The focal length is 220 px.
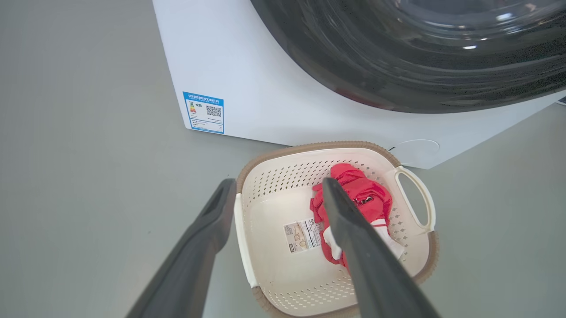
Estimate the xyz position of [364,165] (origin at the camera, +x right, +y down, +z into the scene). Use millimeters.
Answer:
(155, 25, 399)

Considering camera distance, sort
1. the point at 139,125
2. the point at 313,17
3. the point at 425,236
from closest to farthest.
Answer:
the point at 313,17 < the point at 425,236 < the point at 139,125

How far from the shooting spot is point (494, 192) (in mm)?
586

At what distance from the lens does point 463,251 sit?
0.48 m

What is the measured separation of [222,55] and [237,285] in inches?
14.46

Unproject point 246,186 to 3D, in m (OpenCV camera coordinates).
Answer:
(-0.051, 0.050, 0.315)

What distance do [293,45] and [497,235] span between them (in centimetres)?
70.4

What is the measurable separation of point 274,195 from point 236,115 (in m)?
0.17

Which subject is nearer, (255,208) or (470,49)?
(470,49)

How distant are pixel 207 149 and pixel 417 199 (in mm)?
506

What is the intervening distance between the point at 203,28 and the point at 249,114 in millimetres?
164

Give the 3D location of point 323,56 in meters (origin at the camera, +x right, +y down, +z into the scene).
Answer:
(0.047, -0.106, 0.235)

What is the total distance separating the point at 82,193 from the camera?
0.37 meters

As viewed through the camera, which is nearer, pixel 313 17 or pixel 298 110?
pixel 313 17

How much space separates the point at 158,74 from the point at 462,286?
85.3cm

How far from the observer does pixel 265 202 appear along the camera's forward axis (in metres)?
0.43

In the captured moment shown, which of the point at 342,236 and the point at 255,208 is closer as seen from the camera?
the point at 342,236

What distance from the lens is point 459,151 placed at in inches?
17.55

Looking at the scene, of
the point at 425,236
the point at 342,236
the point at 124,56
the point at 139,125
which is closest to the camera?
the point at 342,236

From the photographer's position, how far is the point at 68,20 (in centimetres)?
54.3

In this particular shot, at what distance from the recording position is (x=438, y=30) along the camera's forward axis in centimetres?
22.8

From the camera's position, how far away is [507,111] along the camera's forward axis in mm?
326

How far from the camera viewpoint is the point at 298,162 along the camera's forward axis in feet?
1.21
